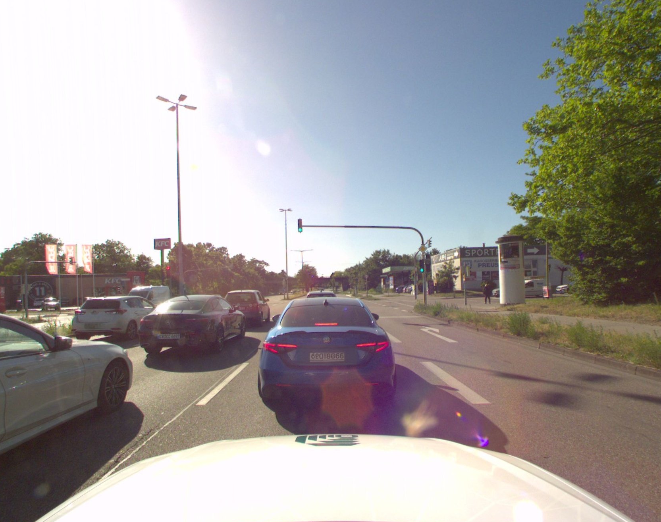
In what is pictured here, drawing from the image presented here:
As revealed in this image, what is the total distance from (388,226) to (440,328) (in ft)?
37.7

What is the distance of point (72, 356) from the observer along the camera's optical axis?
406 cm

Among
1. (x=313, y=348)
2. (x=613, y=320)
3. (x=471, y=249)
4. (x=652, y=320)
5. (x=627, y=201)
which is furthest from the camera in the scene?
(x=471, y=249)

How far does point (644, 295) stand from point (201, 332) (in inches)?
612

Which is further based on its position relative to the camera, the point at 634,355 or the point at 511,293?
the point at 511,293

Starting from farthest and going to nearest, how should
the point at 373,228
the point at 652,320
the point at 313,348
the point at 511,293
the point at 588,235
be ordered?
the point at 373,228 → the point at 511,293 → the point at 588,235 → the point at 652,320 → the point at 313,348

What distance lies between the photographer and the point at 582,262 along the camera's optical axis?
51.2ft

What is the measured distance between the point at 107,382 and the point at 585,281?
17090 millimetres

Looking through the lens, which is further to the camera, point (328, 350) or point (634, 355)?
point (634, 355)

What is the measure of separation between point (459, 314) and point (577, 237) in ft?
18.5

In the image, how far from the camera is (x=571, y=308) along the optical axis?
16221mm

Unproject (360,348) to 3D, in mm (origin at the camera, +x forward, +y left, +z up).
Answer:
(4645, -360, -1064)

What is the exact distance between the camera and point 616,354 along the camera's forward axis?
7589mm

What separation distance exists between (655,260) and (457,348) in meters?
10.1

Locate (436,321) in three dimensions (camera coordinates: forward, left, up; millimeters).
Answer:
(17699, -4837, -2795)

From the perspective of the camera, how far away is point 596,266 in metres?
15.8

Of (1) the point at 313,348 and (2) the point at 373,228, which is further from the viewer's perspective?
(2) the point at 373,228

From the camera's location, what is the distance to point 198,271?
7122 cm

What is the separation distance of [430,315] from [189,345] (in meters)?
14.3

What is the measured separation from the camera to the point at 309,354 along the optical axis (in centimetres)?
461

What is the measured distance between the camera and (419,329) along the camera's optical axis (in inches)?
582

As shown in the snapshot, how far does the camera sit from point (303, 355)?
4652 mm

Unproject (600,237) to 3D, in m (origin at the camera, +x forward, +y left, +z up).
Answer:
(14.81, -10.11, 0.85)
